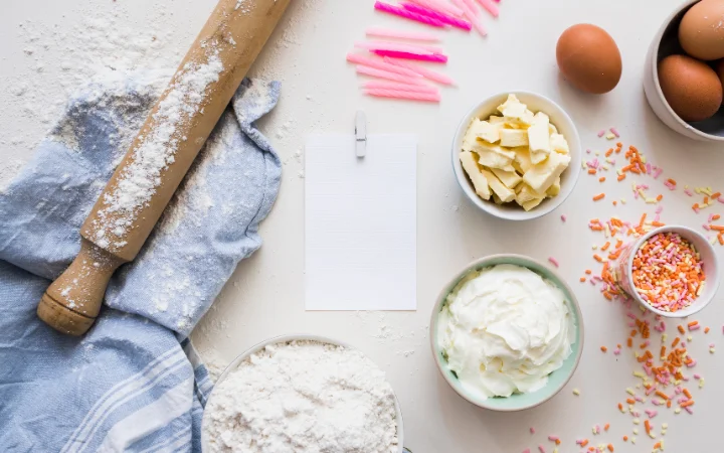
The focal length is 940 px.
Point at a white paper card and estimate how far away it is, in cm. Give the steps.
Position in the image: (361, 222)
Edges: (361, 309), (367, 136)
Size in the image = sqrt((367 - 361)^2 + (309 - 136)^2) = 173 px
Actual size: about 13.8 cm
Depth = focal length * actual size / size in the image = 940 * 13.8 / 173 = 75.0 cm
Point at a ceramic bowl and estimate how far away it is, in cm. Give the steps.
Position in the image: (552, 378)
Edges: (500, 255), (522, 408)
Size in the image = sqrt((522 - 500)^2 + (408 - 255)^2) = 155 px
Actual size: about 11.6 cm
Depth = focal length * actual size / size in the image = 940 * 11.6 / 155 = 70.3 cm
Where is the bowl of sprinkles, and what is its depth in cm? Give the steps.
Position in the image: (670, 271)
Edges: (615, 265), (718, 277)
Size in the image = sqrt((718 - 615)^2 + (277 - 265)^2) = 104 px
Actual size: about 8.0 cm
Depth = focal length * actual size / size in the image = 940 * 8.0 / 104 = 72.3 cm
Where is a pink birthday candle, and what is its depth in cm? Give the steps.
Position in the image: (399, 46)
Edges: (355, 44), (443, 50)
Size in the image = sqrt((443 - 355)^2 + (50 - 44)^2) = 88 px
Actual size: about 7.1 cm
Depth = focal length * actual size / size in the image = 940 * 7.1 / 88 = 75.8 cm
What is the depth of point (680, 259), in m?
0.726
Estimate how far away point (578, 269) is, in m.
0.757
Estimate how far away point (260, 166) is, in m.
0.735
